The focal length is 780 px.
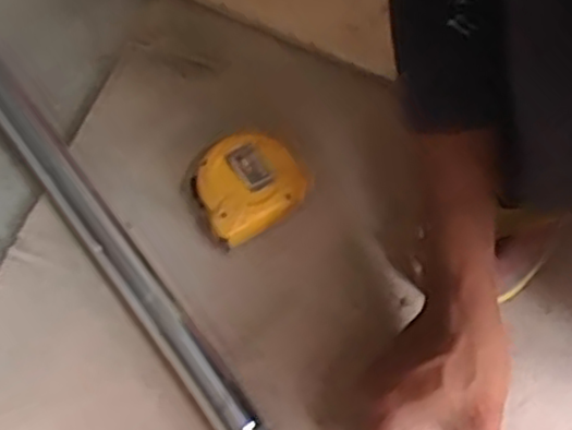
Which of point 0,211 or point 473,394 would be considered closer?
point 473,394

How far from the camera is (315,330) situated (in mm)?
501

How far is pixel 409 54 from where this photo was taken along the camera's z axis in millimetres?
420

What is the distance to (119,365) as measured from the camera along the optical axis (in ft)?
1.596

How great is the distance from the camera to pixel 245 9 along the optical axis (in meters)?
0.589

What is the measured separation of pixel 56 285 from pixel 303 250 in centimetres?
16.0

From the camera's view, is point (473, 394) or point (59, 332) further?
point (59, 332)

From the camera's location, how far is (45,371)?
1.575 ft

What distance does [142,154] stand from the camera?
1.778ft

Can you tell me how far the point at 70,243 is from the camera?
512 millimetres

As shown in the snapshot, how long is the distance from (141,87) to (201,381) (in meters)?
0.216

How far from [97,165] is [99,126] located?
33 millimetres

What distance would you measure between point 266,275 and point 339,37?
0.653 feet

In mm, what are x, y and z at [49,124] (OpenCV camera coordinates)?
(-166, -63, 552)

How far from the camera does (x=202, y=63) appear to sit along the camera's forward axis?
567 mm

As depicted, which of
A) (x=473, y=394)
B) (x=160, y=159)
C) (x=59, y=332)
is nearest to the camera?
(x=473, y=394)

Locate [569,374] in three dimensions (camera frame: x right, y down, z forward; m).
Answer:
(0.180, 0.101, 0.497)

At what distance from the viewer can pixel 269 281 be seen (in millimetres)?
517

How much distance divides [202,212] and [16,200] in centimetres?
13.0

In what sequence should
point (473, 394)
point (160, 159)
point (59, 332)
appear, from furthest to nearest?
point (160, 159)
point (59, 332)
point (473, 394)

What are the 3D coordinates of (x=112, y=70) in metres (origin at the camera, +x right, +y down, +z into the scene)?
(-0.127, -0.106, 0.576)

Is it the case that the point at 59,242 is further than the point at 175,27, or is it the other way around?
the point at 175,27

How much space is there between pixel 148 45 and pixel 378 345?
0.272m
